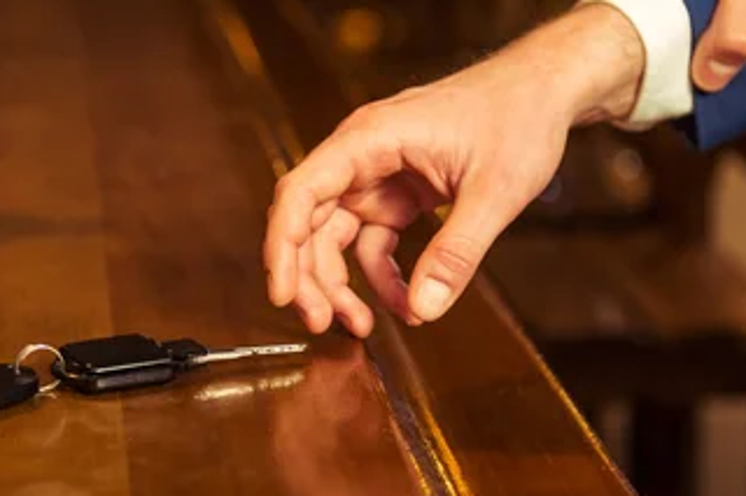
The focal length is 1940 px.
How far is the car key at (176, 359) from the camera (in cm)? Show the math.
Edge pixels: (51, 373), (302, 343)
True size ≈ 13.9 cm
Size in pixels = √((302 - 51)² + (373 - 343)²) = 253 px
Distance from the camera = focal length · true size / size in pixels = 1940 · 13.9 / 253 = 106.6 cm
